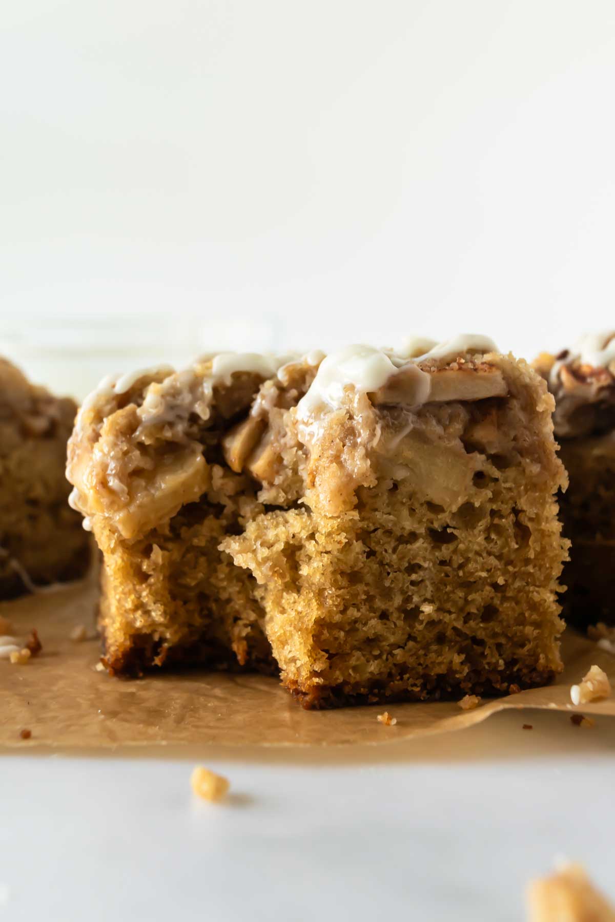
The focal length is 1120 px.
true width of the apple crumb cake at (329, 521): 3 in
